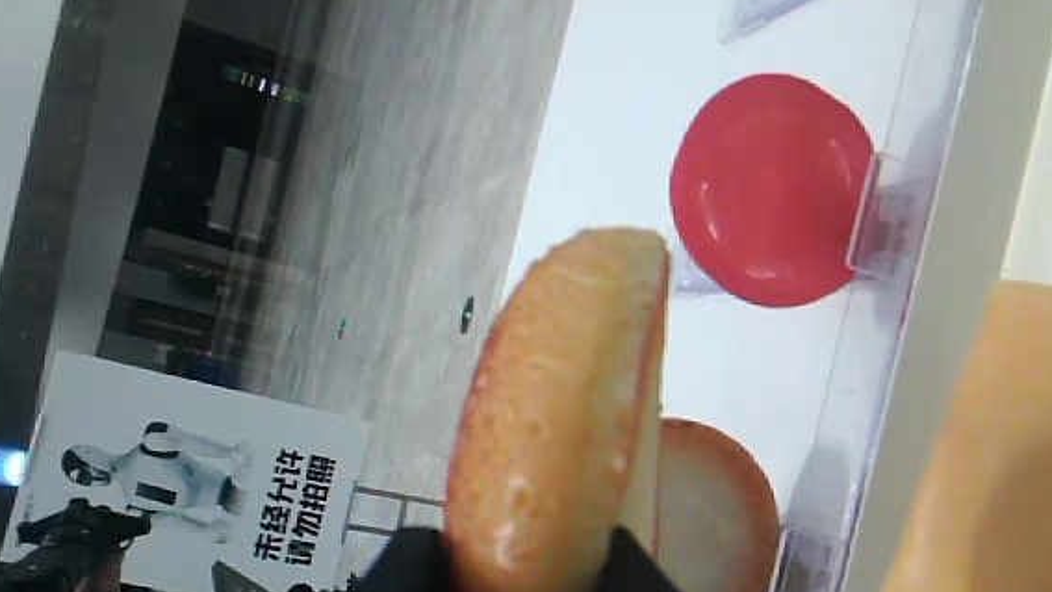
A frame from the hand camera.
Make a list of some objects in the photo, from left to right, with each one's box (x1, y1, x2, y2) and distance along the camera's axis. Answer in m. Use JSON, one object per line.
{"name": "clear plastic holder", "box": [666, 228, 725, 297], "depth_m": 0.465}
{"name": "red round plate", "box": [670, 74, 872, 306], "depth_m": 0.315}

